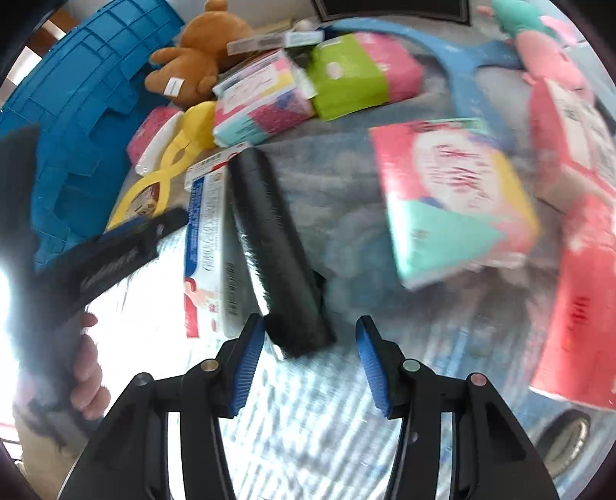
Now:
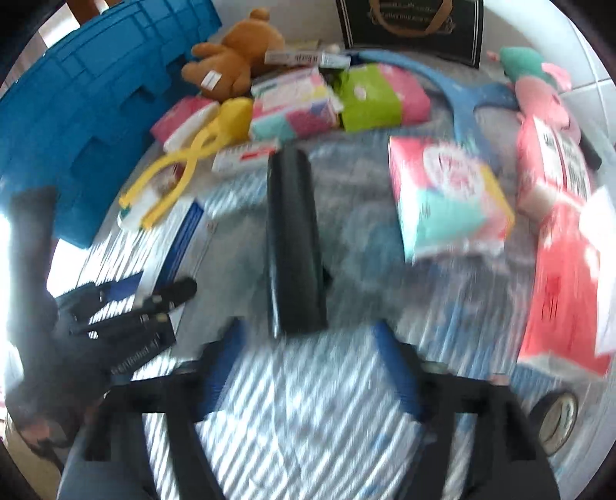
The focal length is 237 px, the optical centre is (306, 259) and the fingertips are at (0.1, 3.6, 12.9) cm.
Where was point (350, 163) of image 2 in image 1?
[331, 161]
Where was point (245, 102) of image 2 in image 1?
[209, 106]
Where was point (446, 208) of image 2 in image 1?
[448, 226]
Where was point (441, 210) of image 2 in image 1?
[441, 229]
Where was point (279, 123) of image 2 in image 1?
[244, 124]
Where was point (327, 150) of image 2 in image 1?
[304, 147]
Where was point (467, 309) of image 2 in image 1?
[477, 334]
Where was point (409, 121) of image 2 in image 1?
[398, 96]
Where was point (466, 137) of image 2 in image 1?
[470, 110]
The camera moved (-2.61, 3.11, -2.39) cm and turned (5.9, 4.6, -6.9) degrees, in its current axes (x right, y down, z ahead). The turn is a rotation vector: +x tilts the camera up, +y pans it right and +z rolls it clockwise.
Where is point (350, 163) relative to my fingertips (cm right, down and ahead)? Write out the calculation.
Same point in image 1: (331, 161)
Lens distortion: small
With the camera's turn undone = (331, 161) rotated by (-5.9, -4.6, 6.9) degrees = (321, 191)
Shift in x = 321 − 350 = -29 px
Pixels from centre = 321 − 306 = 15 px
Depth = (focal length × move right − pixels from centre × move ahead) / shift = (237 × (-2.61) − 15 × (-2.39)) / (-29) = (-618.57 − (-35.85)) / (-29) = -582.72 / (-29) = 20.1 cm
Right of the camera ≈ 4.0 cm
Down from the camera ≈ -8.8 cm
Offset = (right, down, depth) − fingertips = (4.0, -8.8, 20.1) − (0.1, 3.6, 12.9) = (3.9, -12.4, 7.2) cm
If I closed now, would that point be between the fingertips? no
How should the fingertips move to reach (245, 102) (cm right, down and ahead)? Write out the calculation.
Same point in image 1: (209, 106)
Lens distortion: too large to triangulate
Depth ≈ 22.3 cm
Right of the camera ≈ -7.1 cm
Down from the camera ≈ -18.2 cm
Offset = (right, down, depth) − fingertips = (-7.1, -18.2, 22.3) − (0.1, 3.6, 12.9) = (-7.2, -21.8, 9.4) cm
If I closed now, would that point be between the fingertips? no
